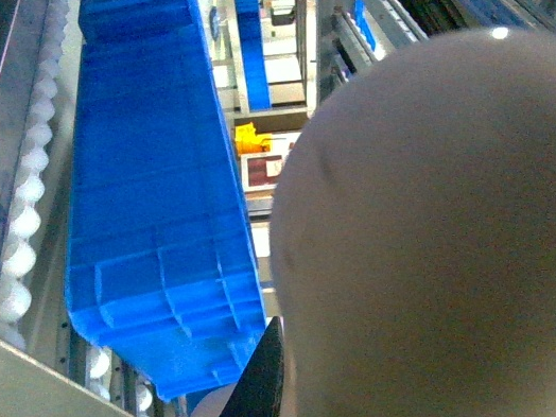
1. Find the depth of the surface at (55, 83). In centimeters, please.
It's 57.6 cm away.
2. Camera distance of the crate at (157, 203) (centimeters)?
Roughly 39.3 cm.
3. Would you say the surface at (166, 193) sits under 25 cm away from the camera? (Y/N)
N
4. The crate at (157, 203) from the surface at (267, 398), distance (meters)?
Around 0.339 m, point to point.
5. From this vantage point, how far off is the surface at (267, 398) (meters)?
Depth: 0.075 m.
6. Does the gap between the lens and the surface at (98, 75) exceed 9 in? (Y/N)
Y
